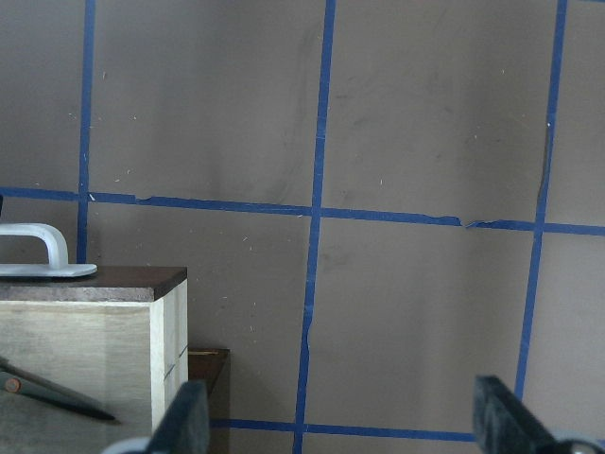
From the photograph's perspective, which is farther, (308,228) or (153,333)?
(308,228)

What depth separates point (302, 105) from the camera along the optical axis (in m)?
0.452

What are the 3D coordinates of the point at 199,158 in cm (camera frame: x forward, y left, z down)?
(45.6, 10.8, -7.3)

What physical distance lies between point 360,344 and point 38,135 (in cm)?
40.3

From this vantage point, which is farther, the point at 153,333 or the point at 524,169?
the point at 524,169

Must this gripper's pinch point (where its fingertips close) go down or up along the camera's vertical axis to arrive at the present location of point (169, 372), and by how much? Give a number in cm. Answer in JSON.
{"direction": "down", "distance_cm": 4.6}

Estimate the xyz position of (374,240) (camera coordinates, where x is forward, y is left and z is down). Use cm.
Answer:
(46.6, -7.5, 1.3)

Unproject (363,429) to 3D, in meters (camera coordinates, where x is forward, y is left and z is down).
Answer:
(0.486, -0.066, 0.223)

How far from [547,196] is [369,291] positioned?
21.4cm

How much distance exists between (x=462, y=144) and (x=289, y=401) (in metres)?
0.332

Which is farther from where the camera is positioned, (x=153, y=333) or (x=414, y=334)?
(x=414, y=334)

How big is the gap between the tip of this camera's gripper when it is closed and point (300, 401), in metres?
0.348

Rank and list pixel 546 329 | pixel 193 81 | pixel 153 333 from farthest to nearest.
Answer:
pixel 546 329
pixel 193 81
pixel 153 333

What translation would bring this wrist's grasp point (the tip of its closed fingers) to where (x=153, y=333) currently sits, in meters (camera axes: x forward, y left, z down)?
(0.143, 0.116, 0.015)

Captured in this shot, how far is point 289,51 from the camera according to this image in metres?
0.446

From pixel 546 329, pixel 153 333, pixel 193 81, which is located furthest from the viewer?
pixel 546 329

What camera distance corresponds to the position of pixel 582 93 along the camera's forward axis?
1.484 ft

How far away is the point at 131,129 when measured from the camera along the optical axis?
1.483 feet

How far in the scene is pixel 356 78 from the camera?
44.9 cm

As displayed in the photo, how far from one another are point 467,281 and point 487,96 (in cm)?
19.5

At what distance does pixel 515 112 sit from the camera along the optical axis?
45.4 cm

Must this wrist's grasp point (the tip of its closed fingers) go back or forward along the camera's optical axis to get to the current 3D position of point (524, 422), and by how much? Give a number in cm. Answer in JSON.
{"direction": "back", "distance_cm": 4.5}

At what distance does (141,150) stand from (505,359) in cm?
44.9

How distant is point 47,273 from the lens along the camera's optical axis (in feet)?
1.076

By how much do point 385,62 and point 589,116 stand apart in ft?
0.725

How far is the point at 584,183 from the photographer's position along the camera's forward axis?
1.515 feet

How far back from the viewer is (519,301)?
474 millimetres
